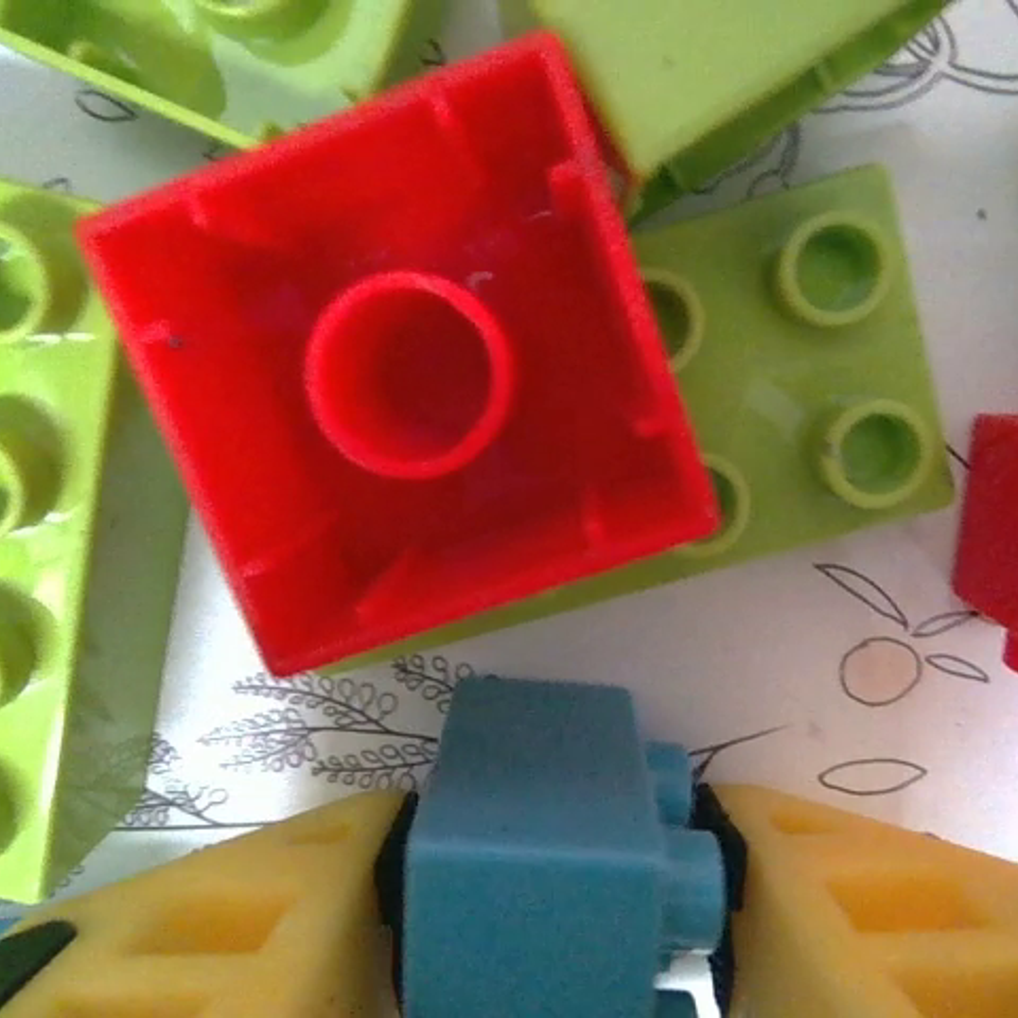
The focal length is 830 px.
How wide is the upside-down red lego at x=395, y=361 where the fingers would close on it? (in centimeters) 3.1
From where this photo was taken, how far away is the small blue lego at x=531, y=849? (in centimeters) 6.2
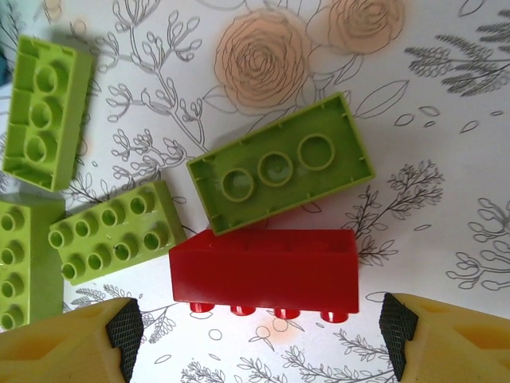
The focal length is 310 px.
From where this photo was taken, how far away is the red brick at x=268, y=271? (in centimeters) 10.0
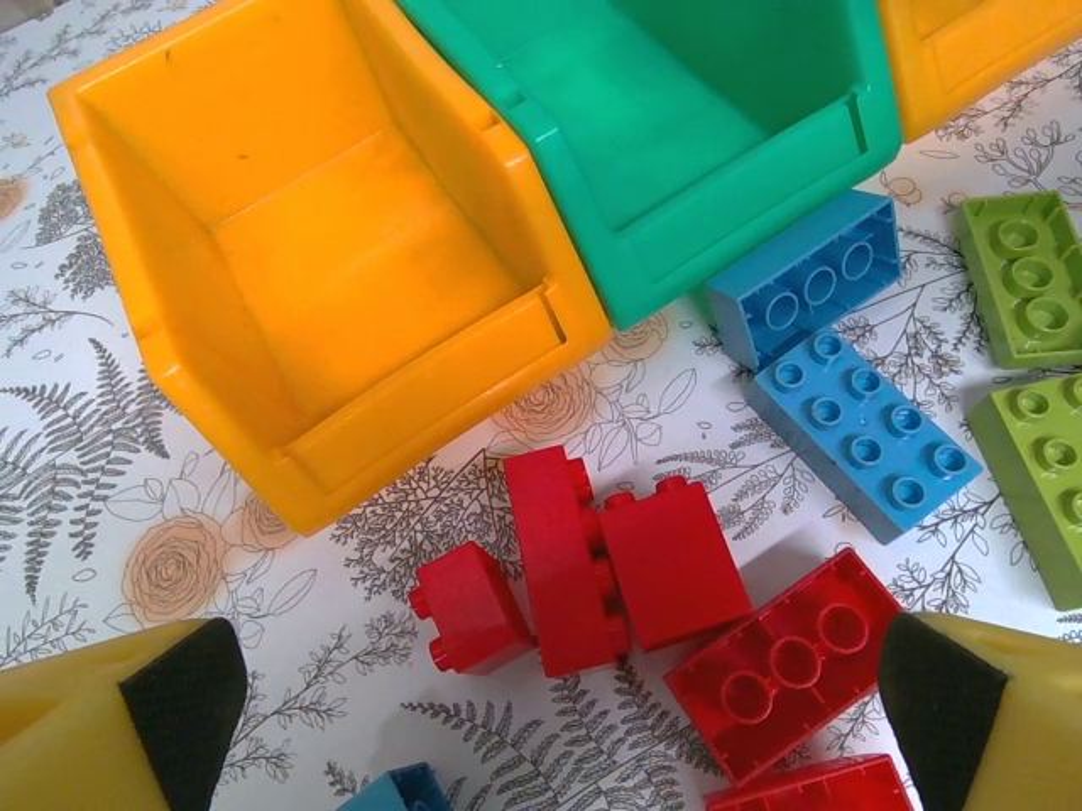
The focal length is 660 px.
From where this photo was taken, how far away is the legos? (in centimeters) 20.0
